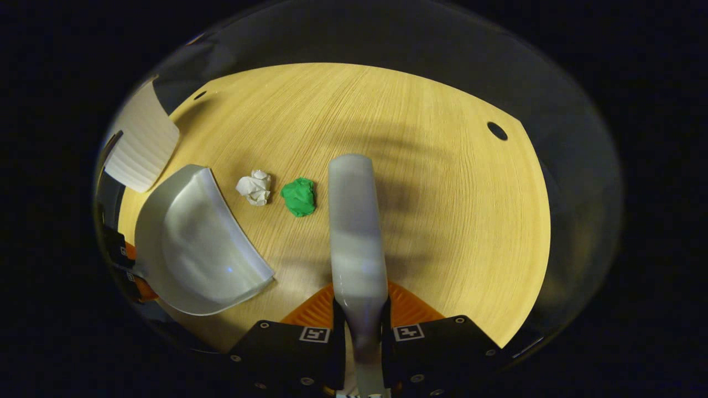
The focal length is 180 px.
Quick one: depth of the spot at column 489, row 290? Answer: Somewhere near 0.155 m.
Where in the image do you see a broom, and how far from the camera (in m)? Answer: column 357, row 243, 0.118 m
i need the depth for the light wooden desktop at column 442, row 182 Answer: Close to 0.202 m.
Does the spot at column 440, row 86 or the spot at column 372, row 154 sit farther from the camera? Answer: It's the spot at column 440, row 86.
